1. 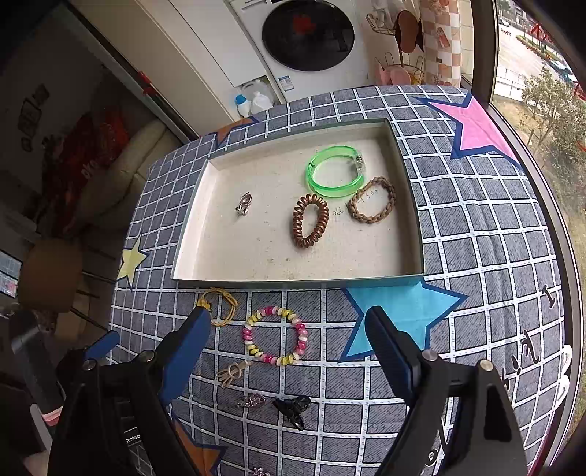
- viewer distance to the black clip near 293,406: 17.8 centimeters
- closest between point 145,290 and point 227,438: point 227,438
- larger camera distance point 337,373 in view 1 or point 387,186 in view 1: point 387,186 in view 1
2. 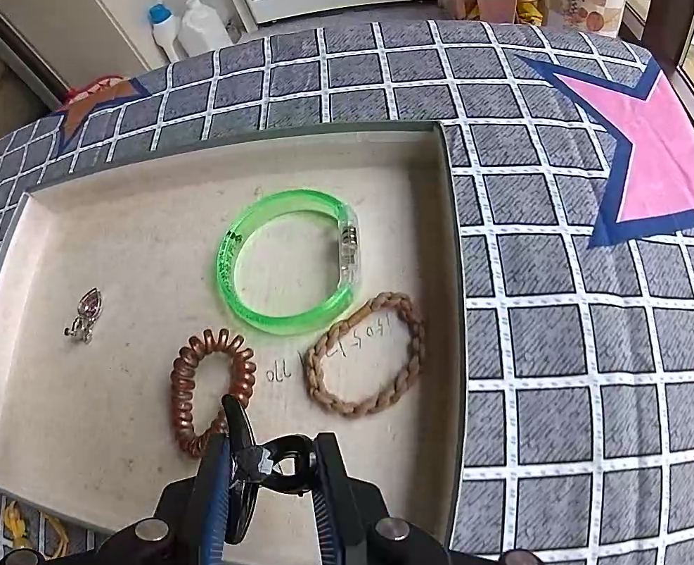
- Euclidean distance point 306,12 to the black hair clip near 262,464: 141.3 centimeters
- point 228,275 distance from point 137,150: 15.6 centimeters
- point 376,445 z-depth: 17.9 centimeters
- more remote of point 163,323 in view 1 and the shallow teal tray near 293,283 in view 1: point 163,323 in view 1
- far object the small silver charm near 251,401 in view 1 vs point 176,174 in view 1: point 176,174 in view 1
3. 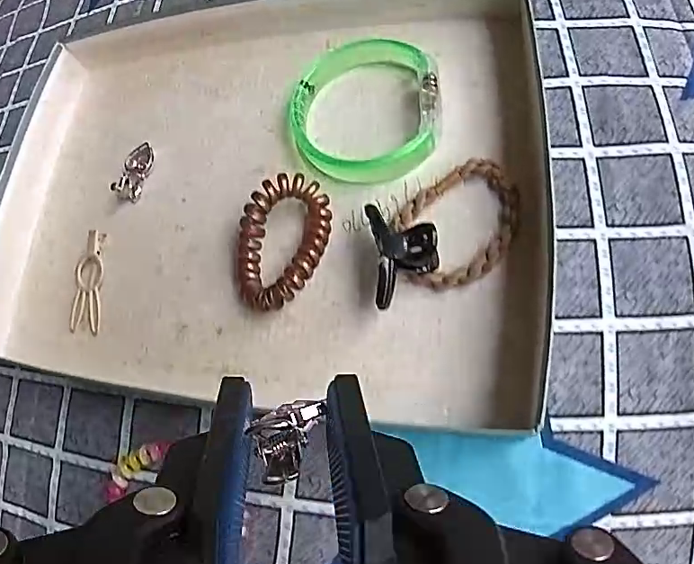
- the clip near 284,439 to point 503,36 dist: 22.5 centimeters
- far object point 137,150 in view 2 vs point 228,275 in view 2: point 137,150 in view 2
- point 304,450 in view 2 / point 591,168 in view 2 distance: 22.6 centimeters
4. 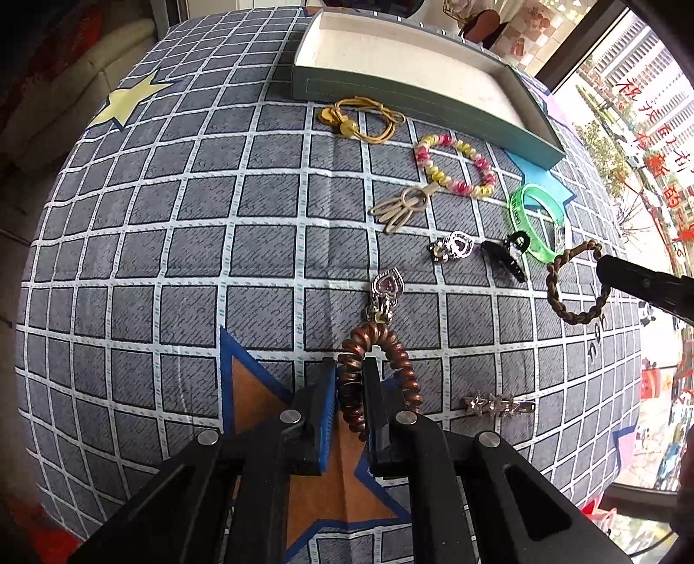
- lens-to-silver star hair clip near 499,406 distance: 14.4 centimeters
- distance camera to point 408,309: 15.4 centimeters
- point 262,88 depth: 17.7 centimeters
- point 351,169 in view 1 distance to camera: 26.3 centimeters
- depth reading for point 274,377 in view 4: 13.3 centimeters
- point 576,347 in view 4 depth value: 17.6 centimeters
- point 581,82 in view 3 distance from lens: 24.0 centimeters
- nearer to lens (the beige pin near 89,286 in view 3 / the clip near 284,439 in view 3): the clip
